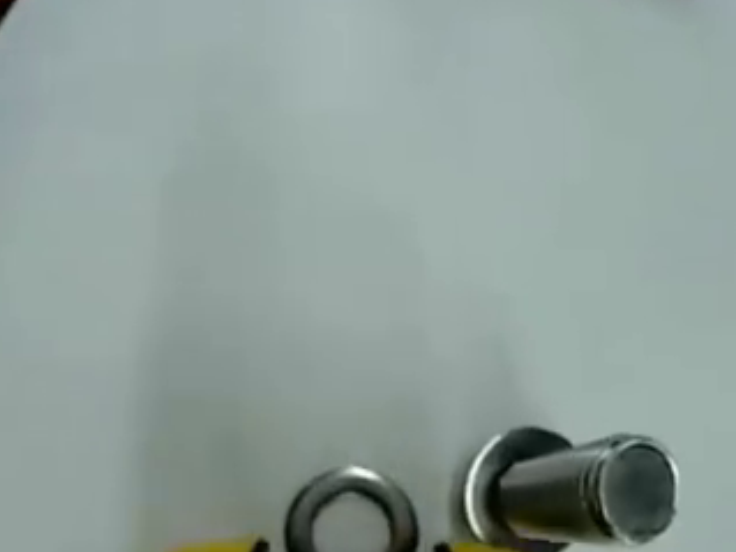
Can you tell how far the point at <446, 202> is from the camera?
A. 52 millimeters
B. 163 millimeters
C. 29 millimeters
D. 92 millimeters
B
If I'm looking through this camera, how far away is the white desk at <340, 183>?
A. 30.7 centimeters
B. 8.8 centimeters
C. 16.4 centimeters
C
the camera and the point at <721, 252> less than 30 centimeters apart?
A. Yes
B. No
A
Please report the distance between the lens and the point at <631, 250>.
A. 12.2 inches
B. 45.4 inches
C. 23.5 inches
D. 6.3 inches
D
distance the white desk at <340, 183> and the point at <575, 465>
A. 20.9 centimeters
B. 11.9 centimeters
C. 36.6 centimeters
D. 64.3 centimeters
B
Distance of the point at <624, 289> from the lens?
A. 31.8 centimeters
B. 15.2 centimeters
B
